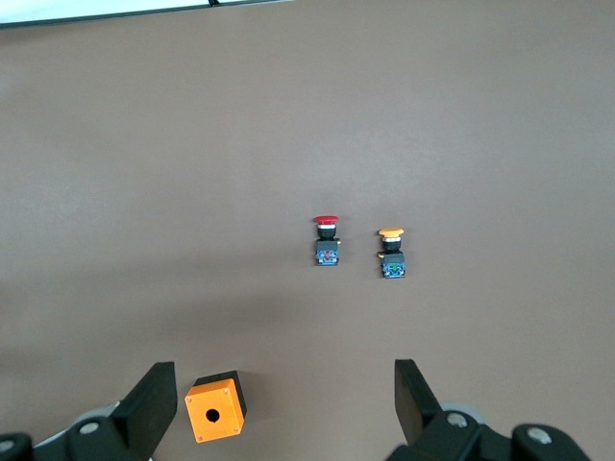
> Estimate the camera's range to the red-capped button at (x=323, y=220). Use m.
0.587 metres
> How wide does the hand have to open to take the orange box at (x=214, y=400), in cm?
8.9 centimetres
